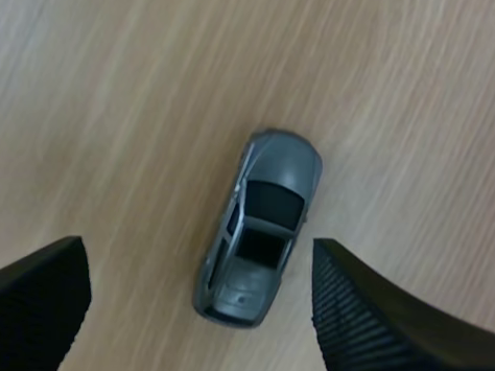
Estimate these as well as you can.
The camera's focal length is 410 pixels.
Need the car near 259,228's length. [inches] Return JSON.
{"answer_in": 2.7}
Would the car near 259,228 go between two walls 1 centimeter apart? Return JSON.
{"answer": false}
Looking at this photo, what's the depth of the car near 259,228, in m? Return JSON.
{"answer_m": 0.132}
